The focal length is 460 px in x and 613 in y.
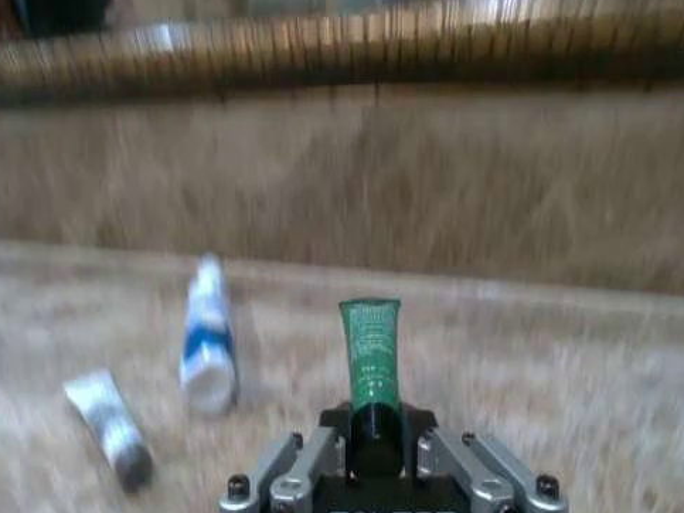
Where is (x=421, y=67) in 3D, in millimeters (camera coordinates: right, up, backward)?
(61, 109, -359)

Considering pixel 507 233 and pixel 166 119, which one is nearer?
pixel 507 233

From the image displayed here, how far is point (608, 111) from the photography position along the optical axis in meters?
0.330

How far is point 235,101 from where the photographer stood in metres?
0.426

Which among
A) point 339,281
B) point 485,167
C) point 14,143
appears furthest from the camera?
point 14,143

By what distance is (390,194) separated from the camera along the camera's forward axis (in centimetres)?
40.5

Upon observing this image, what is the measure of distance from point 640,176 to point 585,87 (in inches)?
2.57

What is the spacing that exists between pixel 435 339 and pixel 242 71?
23.7 centimetres

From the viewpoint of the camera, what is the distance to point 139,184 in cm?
49.3

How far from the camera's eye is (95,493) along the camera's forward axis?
29.9 centimetres

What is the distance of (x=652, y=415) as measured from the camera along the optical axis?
11.25 inches

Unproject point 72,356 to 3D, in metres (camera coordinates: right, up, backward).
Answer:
(-0.238, -0.067, -0.412)

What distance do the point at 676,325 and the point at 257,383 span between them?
12.60 inches

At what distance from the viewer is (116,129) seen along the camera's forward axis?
479 mm

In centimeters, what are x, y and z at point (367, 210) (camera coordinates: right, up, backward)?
(2.3, 3.0, -41.7)

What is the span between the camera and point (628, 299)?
1.196 ft

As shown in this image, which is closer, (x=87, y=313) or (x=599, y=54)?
(x=599, y=54)

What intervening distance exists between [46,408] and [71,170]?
23.0 cm

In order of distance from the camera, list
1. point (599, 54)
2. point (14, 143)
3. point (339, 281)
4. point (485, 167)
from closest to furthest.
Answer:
point (599, 54) → point (485, 167) → point (339, 281) → point (14, 143)

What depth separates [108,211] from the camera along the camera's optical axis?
0.519 meters

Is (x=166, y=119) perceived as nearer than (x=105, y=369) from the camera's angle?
No

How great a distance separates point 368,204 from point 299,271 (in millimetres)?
92

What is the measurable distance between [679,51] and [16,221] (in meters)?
0.679
